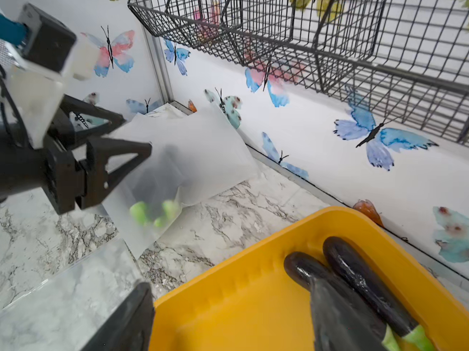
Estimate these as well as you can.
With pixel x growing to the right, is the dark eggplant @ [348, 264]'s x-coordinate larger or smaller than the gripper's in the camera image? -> Larger.
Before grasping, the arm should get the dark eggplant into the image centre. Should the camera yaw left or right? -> Right.
